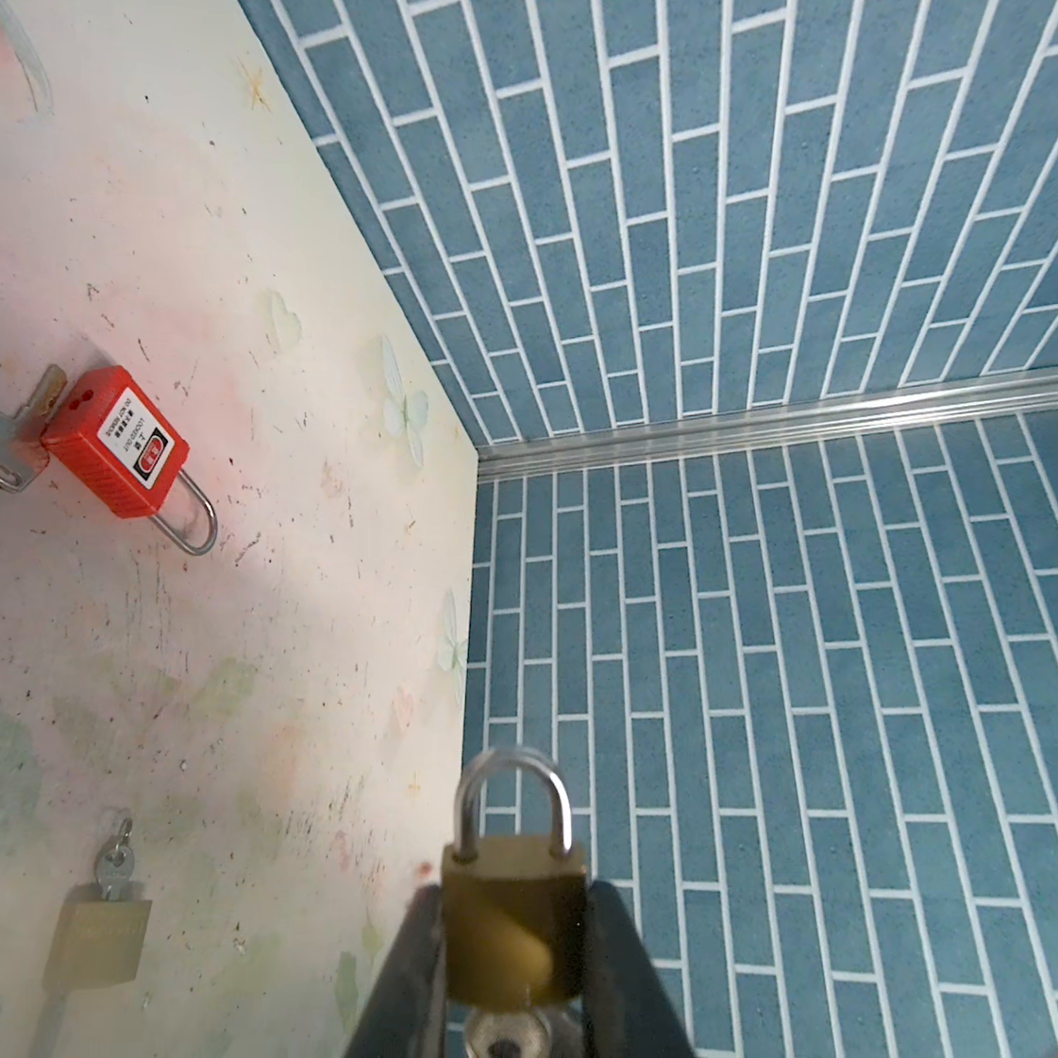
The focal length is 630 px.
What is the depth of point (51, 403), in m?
0.250
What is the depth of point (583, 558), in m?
0.787
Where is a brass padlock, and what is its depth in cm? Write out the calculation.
Location: (512, 879)
Endpoints: (442, 879), (587, 879)
Apparent size = 587 - 442 = 145 px
Actual size ≈ 2.0 cm
Depth = focal length · actual size / apparent size = 630 · 2.0 / 145 = 8.7 cm
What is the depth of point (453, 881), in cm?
8.8
